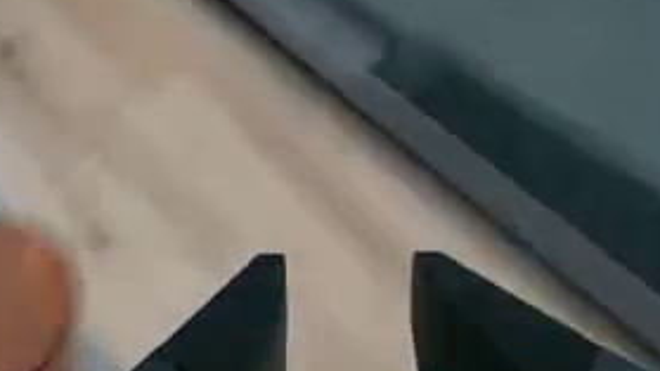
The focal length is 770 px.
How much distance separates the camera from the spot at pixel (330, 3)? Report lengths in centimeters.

I'd say 209.2 centimeters.

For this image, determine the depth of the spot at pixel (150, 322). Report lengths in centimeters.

Estimated at 48.7 centimeters.

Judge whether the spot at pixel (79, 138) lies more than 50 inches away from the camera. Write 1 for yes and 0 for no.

0

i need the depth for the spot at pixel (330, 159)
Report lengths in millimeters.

It's 600 millimeters away.

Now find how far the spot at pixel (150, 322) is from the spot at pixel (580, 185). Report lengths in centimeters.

Around 61.1 centimeters.

